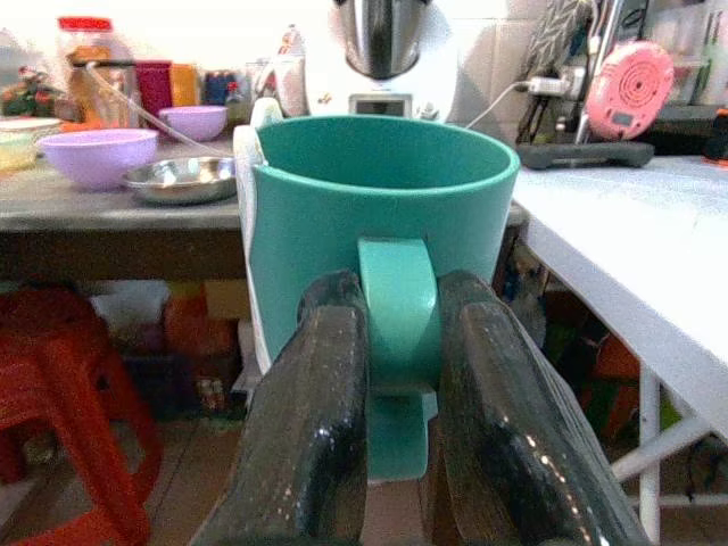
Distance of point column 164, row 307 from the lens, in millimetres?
1214 mm.
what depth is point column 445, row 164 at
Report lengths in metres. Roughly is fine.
0.16 m.
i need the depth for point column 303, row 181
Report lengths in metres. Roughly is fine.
0.09 m.
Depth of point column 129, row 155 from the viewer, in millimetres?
607 mm.
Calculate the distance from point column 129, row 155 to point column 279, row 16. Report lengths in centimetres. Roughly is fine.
68 cm.
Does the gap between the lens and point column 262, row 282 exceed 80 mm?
Yes.
